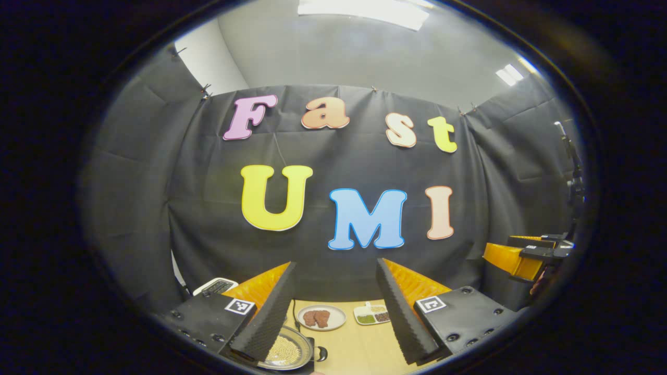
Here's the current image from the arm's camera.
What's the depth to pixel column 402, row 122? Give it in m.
0.875

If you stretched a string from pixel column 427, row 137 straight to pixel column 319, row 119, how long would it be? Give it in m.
0.652

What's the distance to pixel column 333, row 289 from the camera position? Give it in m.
0.656

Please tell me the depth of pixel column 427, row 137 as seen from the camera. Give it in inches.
33.9

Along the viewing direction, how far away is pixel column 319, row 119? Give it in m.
0.835

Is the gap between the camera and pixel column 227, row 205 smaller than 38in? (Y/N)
Y

